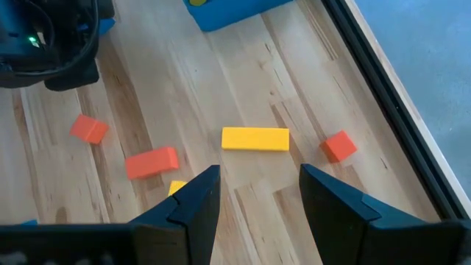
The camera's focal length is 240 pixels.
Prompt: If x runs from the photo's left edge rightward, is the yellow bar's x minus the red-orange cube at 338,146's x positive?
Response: no

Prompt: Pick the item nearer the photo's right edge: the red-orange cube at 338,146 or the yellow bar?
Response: the red-orange cube

